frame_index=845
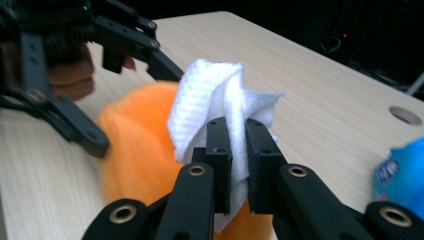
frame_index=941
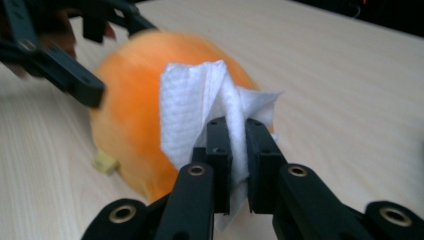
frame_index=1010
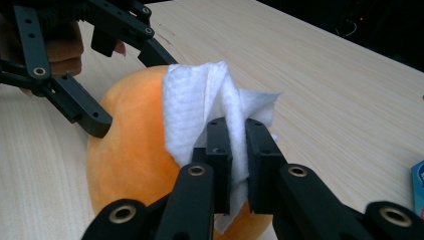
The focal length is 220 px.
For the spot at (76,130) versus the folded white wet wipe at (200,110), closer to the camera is the folded white wet wipe at (200,110).
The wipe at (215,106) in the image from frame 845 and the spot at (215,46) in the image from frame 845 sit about 0.416 m from each other.
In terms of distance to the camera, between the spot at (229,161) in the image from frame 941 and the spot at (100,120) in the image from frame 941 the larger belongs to the spot at (100,120) in the image from frame 941.
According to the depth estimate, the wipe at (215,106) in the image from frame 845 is 0.105 m from the camera.
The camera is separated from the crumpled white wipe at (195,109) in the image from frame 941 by 0.093 m.
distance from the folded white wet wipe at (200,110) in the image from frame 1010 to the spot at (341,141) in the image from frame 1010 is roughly 0.222 m
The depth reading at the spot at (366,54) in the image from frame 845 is 1.528 m.
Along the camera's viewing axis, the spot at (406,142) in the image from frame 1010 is 0.259 m out.
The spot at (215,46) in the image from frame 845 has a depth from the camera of 0.490 m.
